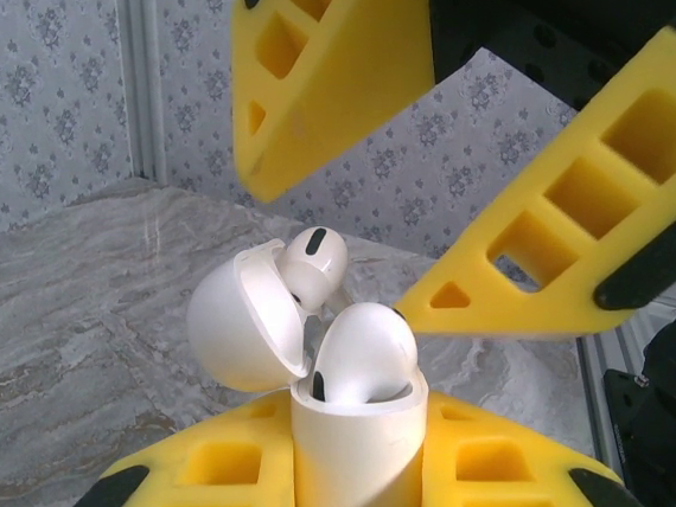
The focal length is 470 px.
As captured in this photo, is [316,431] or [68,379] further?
[68,379]

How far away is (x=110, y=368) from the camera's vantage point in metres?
0.423

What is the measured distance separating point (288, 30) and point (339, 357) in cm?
6.5

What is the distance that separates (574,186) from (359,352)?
43 millimetres

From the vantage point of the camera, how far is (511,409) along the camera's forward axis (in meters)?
0.437

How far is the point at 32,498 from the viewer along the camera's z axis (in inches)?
12.59

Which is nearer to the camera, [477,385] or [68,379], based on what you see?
[68,379]

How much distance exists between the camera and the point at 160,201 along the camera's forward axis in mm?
717

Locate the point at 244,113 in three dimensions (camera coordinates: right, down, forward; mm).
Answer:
(-19, -29, 95)

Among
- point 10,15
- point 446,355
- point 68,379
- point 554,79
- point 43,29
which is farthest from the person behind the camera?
point 43,29

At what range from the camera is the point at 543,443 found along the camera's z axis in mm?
68

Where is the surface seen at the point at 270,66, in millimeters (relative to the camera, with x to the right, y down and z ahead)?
(-14, -39, 96)

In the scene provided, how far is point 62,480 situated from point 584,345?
1.725ft

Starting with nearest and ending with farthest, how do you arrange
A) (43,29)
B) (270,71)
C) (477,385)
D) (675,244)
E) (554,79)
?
(675,244)
(270,71)
(554,79)
(477,385)
(43,29)

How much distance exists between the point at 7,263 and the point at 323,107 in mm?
583

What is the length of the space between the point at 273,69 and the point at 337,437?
0.238 ft

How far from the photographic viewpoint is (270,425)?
74 millimetres

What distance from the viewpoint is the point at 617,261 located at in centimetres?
6.5

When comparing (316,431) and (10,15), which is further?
(10,15)

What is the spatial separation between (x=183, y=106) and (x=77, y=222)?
26.4 centimetres

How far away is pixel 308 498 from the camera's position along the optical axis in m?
0.068

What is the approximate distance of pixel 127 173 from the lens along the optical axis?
81.5 cm

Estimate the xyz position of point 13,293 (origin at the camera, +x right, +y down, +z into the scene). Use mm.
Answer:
(-343, 42, 496)
